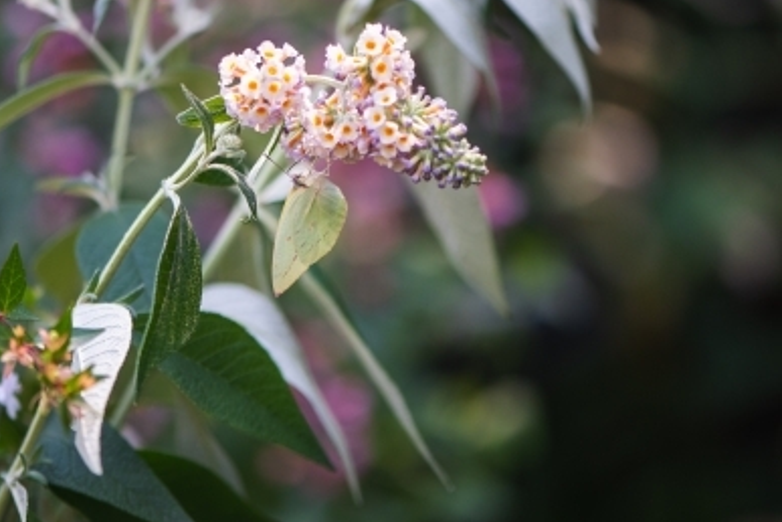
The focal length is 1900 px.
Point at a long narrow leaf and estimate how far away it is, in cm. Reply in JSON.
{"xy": [372, 369], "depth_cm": 61.0}
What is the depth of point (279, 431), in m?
0.53
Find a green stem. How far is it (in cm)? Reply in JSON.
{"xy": [128, 90], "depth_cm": 62.1}
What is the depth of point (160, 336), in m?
0.46
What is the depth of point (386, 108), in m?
0.46
